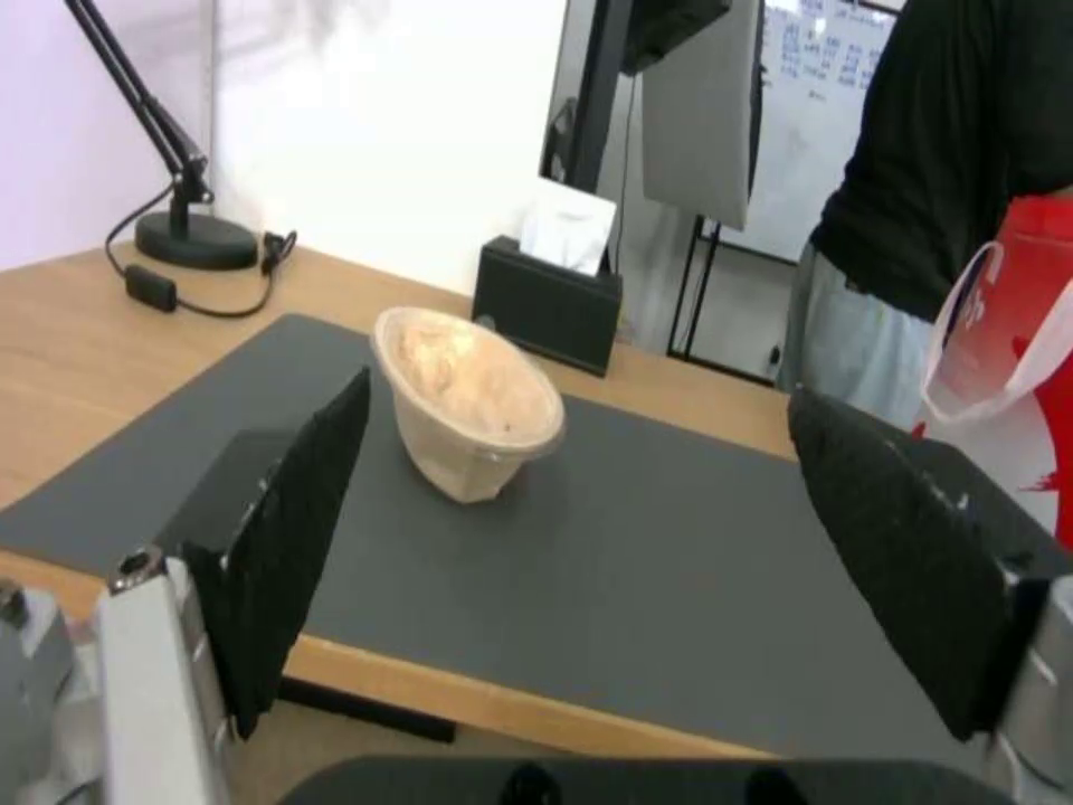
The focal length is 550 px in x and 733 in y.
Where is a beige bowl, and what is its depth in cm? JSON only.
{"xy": [475, 439], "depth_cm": 37.3}
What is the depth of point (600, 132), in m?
0.98
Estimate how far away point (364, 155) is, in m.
0.89
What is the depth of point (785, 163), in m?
2.80
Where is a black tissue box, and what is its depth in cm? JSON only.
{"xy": [557, 311], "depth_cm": 75.2}
